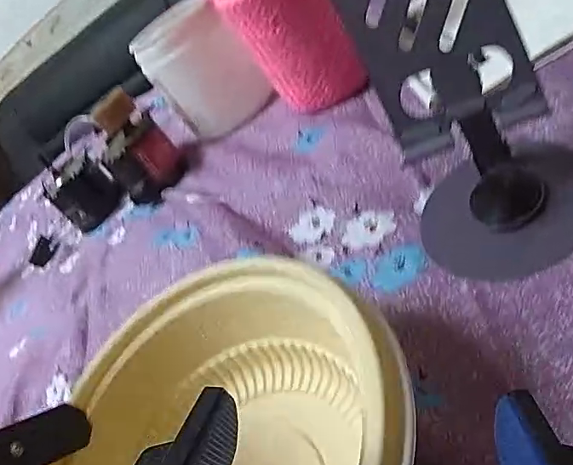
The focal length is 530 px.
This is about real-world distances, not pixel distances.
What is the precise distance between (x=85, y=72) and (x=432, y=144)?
1.572m

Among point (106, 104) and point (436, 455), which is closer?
point (436, 455)

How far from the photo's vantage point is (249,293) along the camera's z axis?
17.6 centimetres

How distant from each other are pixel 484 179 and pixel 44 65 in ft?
5.804

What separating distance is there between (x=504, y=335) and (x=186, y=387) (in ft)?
0.402

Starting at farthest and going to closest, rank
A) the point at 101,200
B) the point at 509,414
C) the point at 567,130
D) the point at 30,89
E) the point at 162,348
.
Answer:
the point at 30,89
the point at 101,200
the point at 567,130
the point at 162,348
the point at 509,414

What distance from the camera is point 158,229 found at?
39.0cm

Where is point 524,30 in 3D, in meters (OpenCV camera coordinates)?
(0.139, -0.125, 0.275)

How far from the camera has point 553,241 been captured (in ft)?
0.624

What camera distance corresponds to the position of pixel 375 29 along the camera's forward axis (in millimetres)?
178

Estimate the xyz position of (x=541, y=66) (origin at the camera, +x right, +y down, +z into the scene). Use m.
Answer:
(0.137, -0.094, 0.254)

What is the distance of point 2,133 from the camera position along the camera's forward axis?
163.9 centimetres

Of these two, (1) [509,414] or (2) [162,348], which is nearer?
(1) [509,414]

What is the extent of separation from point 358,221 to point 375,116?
92mm

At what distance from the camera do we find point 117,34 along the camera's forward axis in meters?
1.462

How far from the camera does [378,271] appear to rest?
0.235m

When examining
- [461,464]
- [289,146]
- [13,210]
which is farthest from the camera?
[13,210]

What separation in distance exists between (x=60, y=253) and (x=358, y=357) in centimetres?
43.9

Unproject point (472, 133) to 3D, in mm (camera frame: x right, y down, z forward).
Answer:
(77, -43, 208)

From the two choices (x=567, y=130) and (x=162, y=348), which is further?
(x=567, y=130)

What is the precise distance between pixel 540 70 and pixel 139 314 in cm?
23.6

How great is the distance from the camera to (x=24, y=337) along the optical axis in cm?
41.7

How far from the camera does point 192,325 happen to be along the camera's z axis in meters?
0.191
